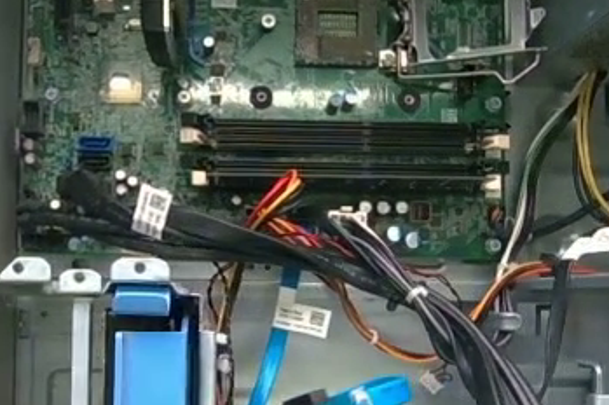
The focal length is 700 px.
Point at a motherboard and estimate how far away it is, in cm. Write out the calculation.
Location: (246, 18)
Edge pixels: (27, 43), (511, 60)
Size in the image = sqrt((511 - 27)**2 + (60 - 43)**2) = 484 px
Physical size ~ 23.8 cm
Depth = focal length * physical size / size in the image = 700 * 23.8 / 484 = 34.4 cm
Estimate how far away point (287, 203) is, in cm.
28.2
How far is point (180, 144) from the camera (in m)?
0.347
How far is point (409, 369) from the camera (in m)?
0.363
